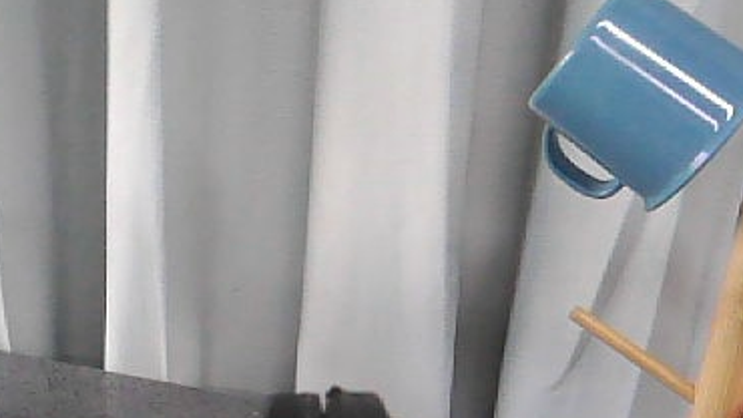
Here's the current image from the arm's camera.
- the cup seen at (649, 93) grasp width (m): 0.065
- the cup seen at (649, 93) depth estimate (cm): 37.2
